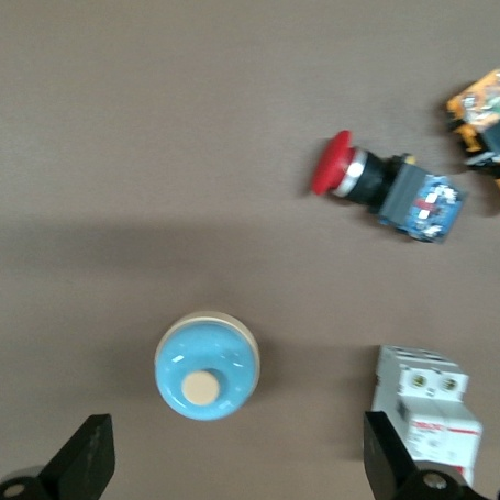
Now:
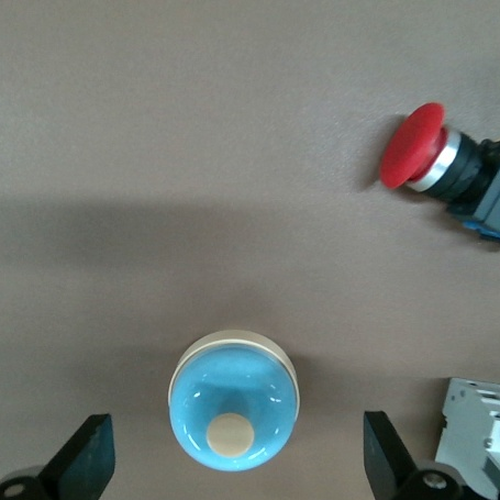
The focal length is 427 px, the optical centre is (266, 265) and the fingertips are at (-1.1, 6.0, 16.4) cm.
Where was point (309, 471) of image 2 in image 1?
[273, 425]
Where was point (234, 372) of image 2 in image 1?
[205, 342]
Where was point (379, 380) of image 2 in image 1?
[323, 349]
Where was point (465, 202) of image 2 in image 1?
[376, 204]
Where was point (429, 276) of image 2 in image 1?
[358, 263]
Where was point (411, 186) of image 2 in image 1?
[334, 193]
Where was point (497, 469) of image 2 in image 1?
[405, 408]
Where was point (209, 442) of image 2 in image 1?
[185, 394]
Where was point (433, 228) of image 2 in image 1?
[359, 225]
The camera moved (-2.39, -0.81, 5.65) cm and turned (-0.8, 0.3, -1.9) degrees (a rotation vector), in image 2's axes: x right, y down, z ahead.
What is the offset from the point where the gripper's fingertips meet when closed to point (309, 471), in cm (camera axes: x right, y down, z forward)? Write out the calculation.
Match in image 1: (273, 425)
Lens distortion: small
Without the rotation = (273, 425) rotated by (0.8, -0.3, 1.9) degrees = (266, 418)
Disparity in y = 418 - 471 = -53 px
Pixels from centre = 418 - 265 = 153 px
Depth = (focal length * move down - pixels from centre * move ahead) / disparity = (427 * (-0.81) - 153 * 5.65) / (-53) = (-345.87 - 864.45) / (-53) = -1210.32 / (-53) = 22.8 cm
Right of the camera = (x - centre x) * depth / focal length = (309 - 266) * 22.8 / 427 = 2.3 cm
Down from the camera = (y - centre y) * depth / focal length = (471 - 265) * 22.8 / 427 = 11.0 cm
Offset = (right, down, depth) - fingertips = (2.3, 11.0, 22.8) - (-1.1, 6.0, 16.4) = (3.4, 5.0, 6.4) cm
Is that point where the fingertips would close? no
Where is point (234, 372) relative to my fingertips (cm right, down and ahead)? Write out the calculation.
Match in image 1: (205, 342)
Lens distortion: small
Without the rotation = (205, 342) rotated by (0.8, -0.3, 1.9) degrees = (200, 334)
Disparity in y = 334 - 372 = -38 px
Pixels from centre = 334 - 265 = 69 px
Depth = (focal length * move down - pixels from centre * move ahead) / disparity = (427 * (-0.81) - 69 * 5.65) / (-38) = (-345.87 - 389.85) / (-38) = -735.72 / (-38) = 19.4 cm
Right of the camera = (x - centre x) * depth / focal length = (234 - 266) * 19.4 / 427 = -1.5 cm
Down from the camera = (y - centre y) * depth / focal length = (372 - 265) * 19.4 / 427 = 4.9 cm
Offset = (right, down, depth) - fingertips = (-1.5, 4.9, 19.4) - (-1.1, 6.0, 16.4) = (-0.4, -1.1, 3.0) cm
Is that point where the fingertips would close? no
